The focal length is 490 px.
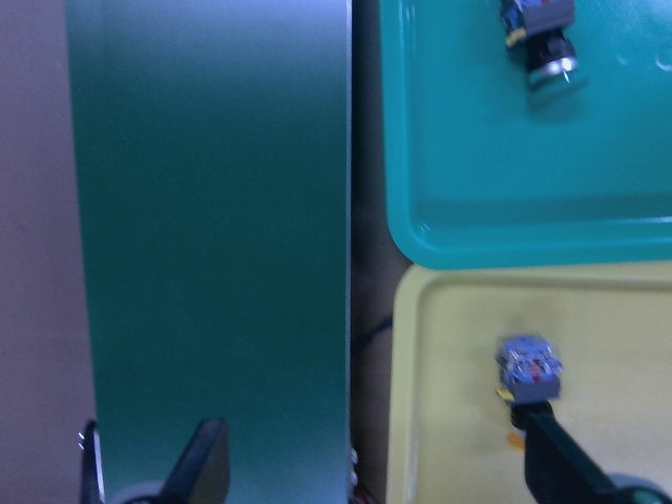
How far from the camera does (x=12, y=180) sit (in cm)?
33.3

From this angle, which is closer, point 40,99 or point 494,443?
point 40,99

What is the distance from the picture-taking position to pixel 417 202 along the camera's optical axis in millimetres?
330

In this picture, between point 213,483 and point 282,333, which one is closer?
point 213,483

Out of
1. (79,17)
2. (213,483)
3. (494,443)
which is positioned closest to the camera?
(213,483)

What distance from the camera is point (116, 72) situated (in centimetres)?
25.4

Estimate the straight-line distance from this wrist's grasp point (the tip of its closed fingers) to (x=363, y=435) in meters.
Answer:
0.217

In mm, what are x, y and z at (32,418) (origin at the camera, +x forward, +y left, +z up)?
(359, 231, -126)

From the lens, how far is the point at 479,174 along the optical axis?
330mm

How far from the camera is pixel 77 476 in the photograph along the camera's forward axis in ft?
1.199

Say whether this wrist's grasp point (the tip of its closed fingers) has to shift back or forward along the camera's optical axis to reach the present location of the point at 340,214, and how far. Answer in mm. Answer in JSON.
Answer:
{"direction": "forward", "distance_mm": 106}

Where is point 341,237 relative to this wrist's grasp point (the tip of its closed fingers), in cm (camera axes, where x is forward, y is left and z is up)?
(10.8, 1.1, 6.6)

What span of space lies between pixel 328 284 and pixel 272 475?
4.79 inches

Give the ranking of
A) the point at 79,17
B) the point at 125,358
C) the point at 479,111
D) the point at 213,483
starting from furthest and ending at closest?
1. the point at 479,111
2. the point at 125,358
3. the point at 79,17
4. the point at 213,483

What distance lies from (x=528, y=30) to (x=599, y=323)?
0.676ft

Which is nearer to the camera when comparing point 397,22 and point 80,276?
point 397,22

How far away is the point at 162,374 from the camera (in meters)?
0.280

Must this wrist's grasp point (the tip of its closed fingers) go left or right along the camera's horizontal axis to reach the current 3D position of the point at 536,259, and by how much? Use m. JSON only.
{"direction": "right", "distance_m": 0.112}

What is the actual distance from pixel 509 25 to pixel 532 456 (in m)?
0.265

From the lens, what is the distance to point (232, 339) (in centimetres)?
27.7

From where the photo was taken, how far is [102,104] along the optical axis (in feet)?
0.841

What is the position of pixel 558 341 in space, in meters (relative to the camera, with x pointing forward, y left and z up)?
(0.349, -0.156, -0.067)

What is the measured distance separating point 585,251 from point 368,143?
6.16 inches

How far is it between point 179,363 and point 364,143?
0.183m

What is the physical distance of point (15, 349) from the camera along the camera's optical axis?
0.351 metres

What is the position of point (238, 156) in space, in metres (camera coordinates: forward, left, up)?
(0.261, 0.056, 0.049)

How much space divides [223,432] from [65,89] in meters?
0.288
